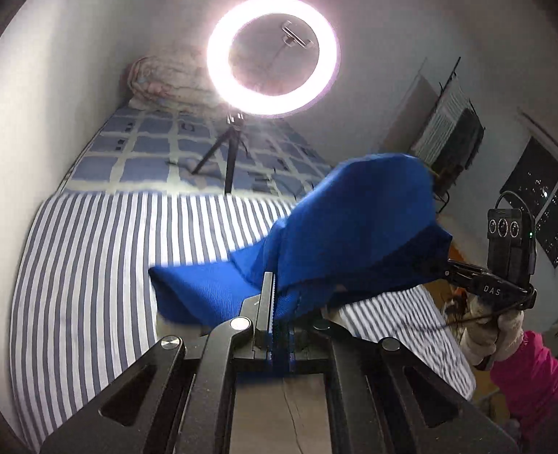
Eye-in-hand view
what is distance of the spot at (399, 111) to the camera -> 1.88 m.
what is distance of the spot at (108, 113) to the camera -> 0.59 m.
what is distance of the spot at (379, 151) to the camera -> 2.20 m.
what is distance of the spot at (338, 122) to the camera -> 1.79 m.
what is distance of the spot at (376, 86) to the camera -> 1.61 m.
